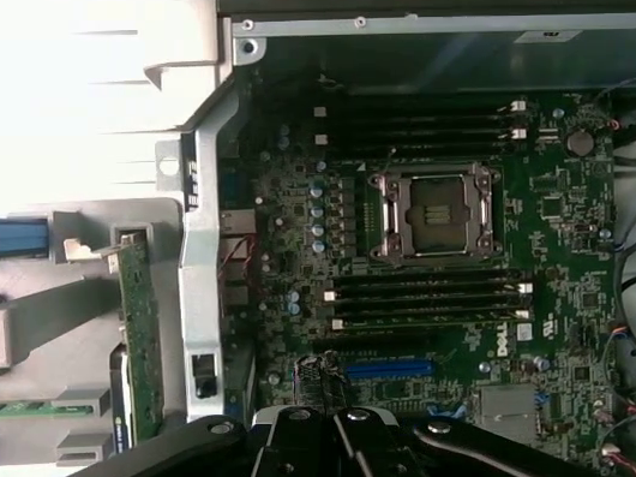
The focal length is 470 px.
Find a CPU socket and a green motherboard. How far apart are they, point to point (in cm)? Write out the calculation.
CPU socket: pixel (436, 207), depth ≈ 36.1 cm
Green motherboard: pixel (431, 244), depth ≈ 36.1 cm
Difference across the image ≈ 2.9 cm
Depth difference = 36.1 − 36.1 = 0.0 cm
Distance = √(difference across the image² + depth difference²) = √(2.9² + 0.0²) = 2.9 cm
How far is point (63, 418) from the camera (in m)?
0.370
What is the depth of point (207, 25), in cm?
20.6
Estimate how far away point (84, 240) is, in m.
0.370
